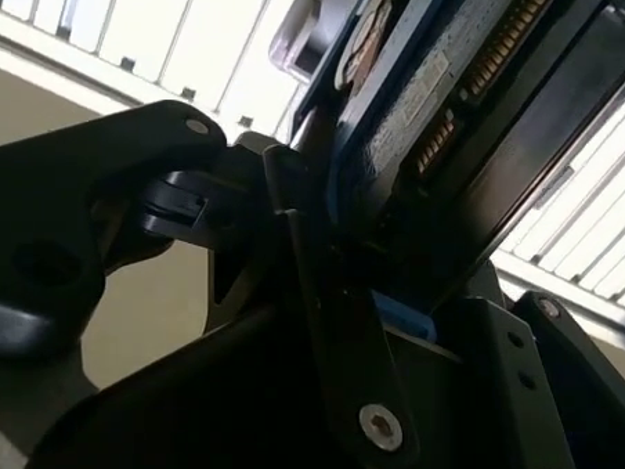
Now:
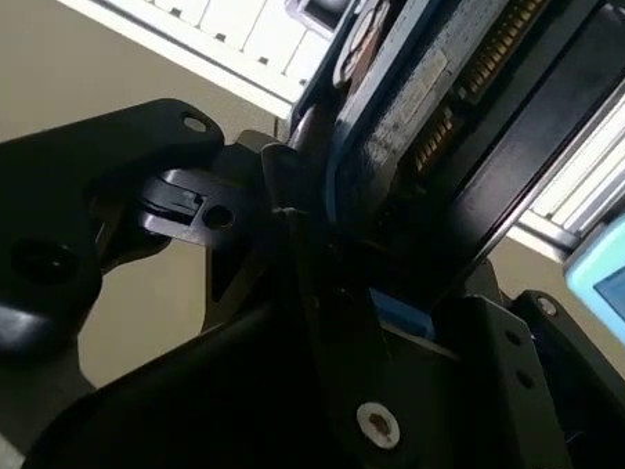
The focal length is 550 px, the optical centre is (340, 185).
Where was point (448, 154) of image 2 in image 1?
moved
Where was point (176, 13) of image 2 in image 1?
[127, 67]
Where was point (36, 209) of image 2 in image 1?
on the gripper
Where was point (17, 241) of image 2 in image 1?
on the gripper
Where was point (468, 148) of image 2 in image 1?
moved
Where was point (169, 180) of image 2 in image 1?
moved
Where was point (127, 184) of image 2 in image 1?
on the gripper
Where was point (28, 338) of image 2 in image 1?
on the gripper
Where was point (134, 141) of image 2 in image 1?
on the gripper
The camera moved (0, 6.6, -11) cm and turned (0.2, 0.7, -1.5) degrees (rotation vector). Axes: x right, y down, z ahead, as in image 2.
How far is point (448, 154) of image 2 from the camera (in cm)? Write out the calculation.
Match in image 1: it moved, so can't triangulate
Estimated depth: about 10.3 cm
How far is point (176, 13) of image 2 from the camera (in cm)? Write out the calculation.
Match in image 1: (127, 67)
Lens distortion: small
Corrected for the turn = (127, 67) rotated by (-0.2, -0.7, 1.5) degrees = (123, 63)
Shift in x = 123 - 176 = -53 px
Pixels from centre = 123 - 340 = -217 px
Depth = (focal length * move right - pixels from centre * move ahead) / shift = (550 * 0 - (-217) * (-11)) / (-53) = (0 - 2387) / (-53) = -2387 / (-53) = 45.0 cm
